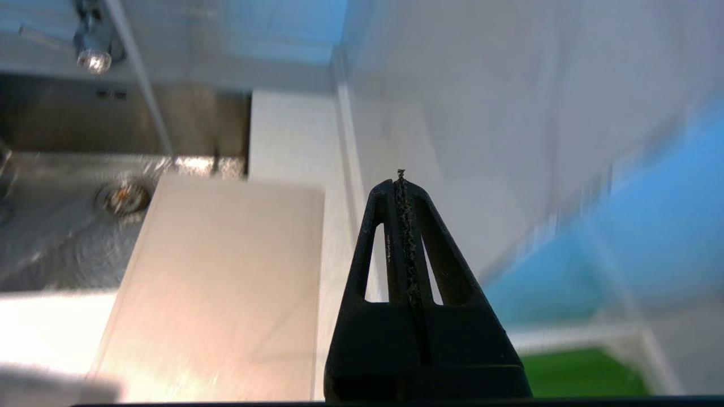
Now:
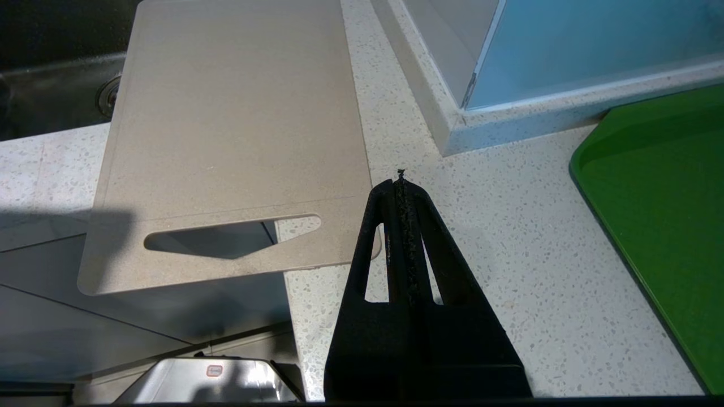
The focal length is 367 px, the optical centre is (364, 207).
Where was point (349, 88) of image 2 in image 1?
[313, 295]
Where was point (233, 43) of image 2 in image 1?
[231, 232]
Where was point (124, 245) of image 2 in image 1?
out of view
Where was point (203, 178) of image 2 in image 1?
[182, 364]
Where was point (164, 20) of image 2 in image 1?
[179, 195]
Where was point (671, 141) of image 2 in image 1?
[535, 382]
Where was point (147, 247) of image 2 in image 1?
out of view
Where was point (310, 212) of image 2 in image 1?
out of view
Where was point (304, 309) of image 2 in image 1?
out of view
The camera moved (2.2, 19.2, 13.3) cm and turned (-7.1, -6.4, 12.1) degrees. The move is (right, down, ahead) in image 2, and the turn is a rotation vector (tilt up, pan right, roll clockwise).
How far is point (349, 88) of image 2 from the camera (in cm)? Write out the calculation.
Match in image 1: (313, 295)
Lens distortion: small
Corrected for the turn = (313, 295) rotated by (7.1, 6.4, -12.1) degrees = (369, 252)
Disparity in y = 252 - 88 = 164 px
Pixels from centre = 252 - 207 = 45 px
Depth = (focal length × move down - pixels from centre × move ahead) / disparity = (367 × 19.2 - 45 × 13.3) / 164 = (7046.4 - 598.5) / 164 = 6447.9 / 164 = 39.3 cm
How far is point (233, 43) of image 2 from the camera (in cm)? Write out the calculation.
Match in image 1: (231, 232)
Lens distortion: small
Corrected for the turn = (231, 232) rotated by (7.1, 6.4, -12.1) degrees = (279, 209)
Disparity in y = 209 - 43 = 166 px
Pixels from centre = 209 - 207 = 2 px
Depth = (focal length × move down - pixels from centre × move ahead) / disparity = (367 × 19.2 - 2 × 13.3) / 166 = (7046.4 - 26.6) / 166 = 7019.8 / 166 = 42.3 cm
